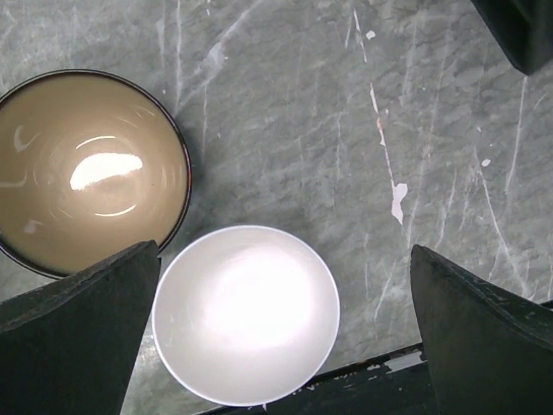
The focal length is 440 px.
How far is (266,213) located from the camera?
1.115 feet

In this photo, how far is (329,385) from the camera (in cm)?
35.5

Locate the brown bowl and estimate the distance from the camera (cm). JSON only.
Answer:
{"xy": [79, 171], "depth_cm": 30.6}

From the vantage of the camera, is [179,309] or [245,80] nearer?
[179,309]

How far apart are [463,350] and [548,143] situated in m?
0.34

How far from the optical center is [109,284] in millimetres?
114

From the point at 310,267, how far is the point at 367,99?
0.467 feet

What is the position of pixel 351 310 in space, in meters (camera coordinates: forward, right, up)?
(0.354, 0.061, -0.084)

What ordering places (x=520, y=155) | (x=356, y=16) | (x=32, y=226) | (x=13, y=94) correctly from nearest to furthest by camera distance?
(x=13, y=94), (x=32, y=226), (x=356, y=16), (x=520, y=155)

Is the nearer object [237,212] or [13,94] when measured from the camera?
[13,94]

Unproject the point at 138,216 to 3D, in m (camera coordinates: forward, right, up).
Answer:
(0.311, -0.096, -0.006)

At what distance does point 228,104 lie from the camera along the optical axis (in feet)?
1.08

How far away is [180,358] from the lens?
282 mm

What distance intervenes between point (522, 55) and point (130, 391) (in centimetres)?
33.6

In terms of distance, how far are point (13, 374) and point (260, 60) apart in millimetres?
291

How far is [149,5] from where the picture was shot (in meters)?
0.32

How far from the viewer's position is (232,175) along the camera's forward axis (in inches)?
13.18

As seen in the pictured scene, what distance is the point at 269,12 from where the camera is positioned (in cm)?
32.9
